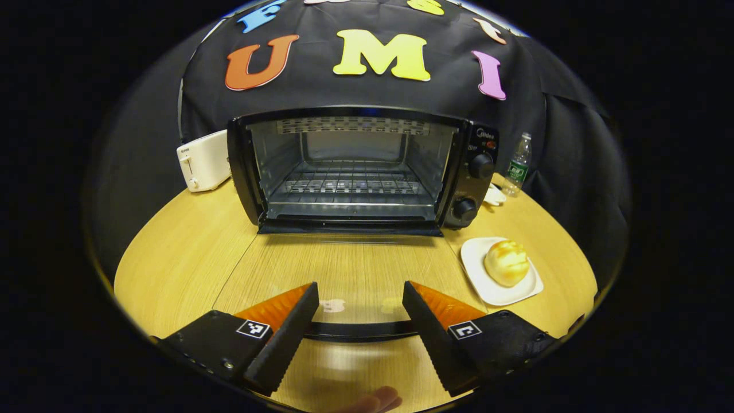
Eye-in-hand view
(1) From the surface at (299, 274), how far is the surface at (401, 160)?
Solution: 32.3 cm
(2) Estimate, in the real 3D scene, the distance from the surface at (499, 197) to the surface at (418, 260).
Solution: 29.9 cm
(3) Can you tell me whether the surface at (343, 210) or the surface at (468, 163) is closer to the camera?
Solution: The surface at (468, 163)
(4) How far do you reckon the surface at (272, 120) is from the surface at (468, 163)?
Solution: 22.1 cm
